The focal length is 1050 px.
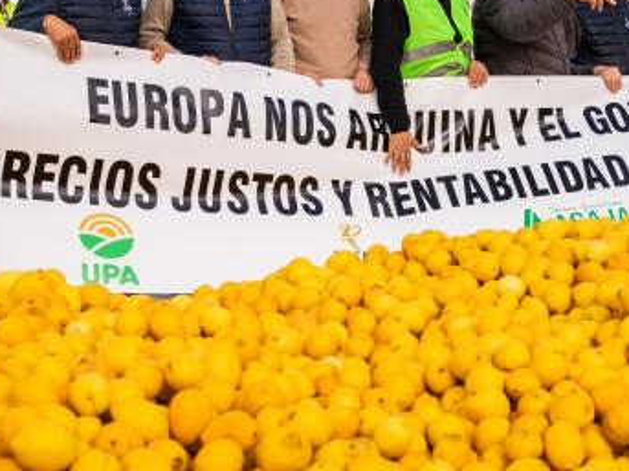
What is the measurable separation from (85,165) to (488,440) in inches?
124

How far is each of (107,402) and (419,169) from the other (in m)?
3.40

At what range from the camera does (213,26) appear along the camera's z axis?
5.57m

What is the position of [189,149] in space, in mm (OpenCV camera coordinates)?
(-616, -434, 5394)

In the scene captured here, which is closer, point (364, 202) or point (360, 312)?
point (360, 312)

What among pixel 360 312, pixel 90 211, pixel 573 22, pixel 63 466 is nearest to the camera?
pixel 63 466

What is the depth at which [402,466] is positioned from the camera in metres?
2.48

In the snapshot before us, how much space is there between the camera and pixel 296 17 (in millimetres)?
5987

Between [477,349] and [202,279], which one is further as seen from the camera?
[202,279]

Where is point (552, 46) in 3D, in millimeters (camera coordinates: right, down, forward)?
(1402, -1115, 6075)

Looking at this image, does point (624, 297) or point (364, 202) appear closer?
point (624, 297)

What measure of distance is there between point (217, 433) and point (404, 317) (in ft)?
3.11

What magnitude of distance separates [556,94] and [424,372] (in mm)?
3426

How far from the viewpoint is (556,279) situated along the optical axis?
355 cm

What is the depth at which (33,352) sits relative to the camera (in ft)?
9.17

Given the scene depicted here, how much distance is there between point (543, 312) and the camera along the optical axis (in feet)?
10.9

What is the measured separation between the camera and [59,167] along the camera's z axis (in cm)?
520

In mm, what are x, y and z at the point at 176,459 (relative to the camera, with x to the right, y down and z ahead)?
(-305, 504, 2447)

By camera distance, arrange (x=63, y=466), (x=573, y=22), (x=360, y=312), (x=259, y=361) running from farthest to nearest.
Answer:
(x=573, y=22), (x=360, y=312), (x=259, y=361), (x=63, y=466)

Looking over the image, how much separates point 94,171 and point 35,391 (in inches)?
109

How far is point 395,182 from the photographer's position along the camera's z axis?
18.7 ft

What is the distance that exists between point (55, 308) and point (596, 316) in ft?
5.48

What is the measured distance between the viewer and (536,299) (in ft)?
11.2
